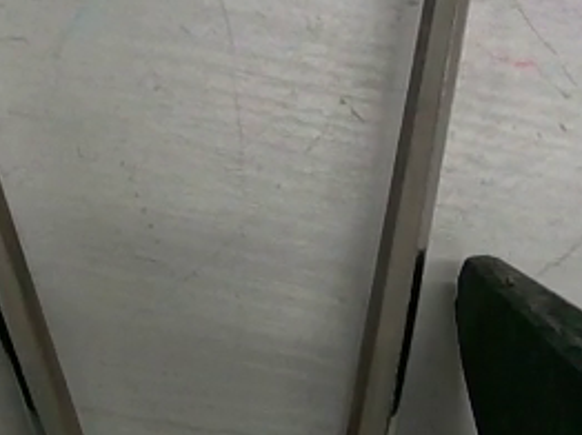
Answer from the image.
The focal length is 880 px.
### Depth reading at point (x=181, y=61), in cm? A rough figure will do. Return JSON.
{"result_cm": 15}

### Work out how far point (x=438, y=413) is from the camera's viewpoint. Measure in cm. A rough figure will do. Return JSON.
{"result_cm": 16}

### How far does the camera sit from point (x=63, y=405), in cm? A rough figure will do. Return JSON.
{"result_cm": 15}

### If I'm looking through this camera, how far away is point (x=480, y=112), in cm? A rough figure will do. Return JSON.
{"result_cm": 16}

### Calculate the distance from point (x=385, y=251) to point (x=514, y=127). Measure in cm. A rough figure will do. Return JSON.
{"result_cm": 3}

